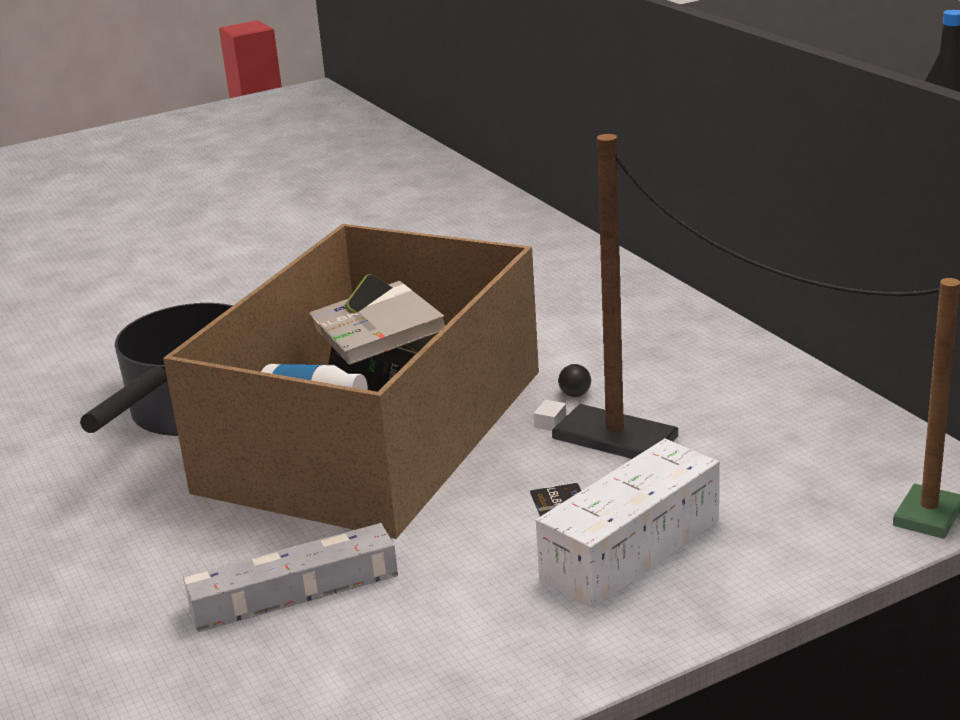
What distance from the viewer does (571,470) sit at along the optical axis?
1579 mm

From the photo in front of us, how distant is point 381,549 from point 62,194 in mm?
1318

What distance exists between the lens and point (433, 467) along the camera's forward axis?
5.060 ft

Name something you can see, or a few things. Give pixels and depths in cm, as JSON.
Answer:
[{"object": "ball", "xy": [574, 380], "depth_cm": 169.9}, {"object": "book", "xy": [377, 324], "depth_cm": 161.5}]

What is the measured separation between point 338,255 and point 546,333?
29.2 centimetres

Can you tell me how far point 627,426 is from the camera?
1625mm

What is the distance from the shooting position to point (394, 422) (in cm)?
144.3

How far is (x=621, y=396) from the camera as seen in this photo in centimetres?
160.0

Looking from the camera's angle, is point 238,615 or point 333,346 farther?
point 333,346

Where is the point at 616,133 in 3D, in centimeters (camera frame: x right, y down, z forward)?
(19.3, -32.1, 203.6)

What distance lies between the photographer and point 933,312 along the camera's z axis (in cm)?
155.9

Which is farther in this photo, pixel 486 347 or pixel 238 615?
pixel 486 347

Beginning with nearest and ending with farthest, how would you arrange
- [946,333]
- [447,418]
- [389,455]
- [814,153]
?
[946,333]
[389,455]
[447,418]
[814,153]

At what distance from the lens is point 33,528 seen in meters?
1.549

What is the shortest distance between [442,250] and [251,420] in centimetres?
37.8

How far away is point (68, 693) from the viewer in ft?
4.275

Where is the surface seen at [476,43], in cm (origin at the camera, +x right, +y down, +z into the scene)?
(-0.6, -51.6, 234.2)

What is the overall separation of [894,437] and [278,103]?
1634 millimetres
